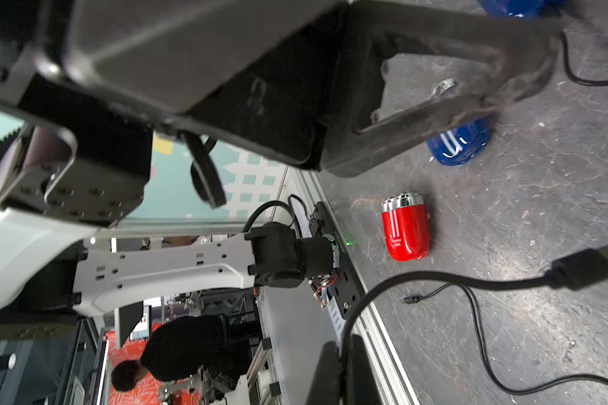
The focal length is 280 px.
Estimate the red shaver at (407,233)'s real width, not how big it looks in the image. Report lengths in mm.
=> approximately 49 mm
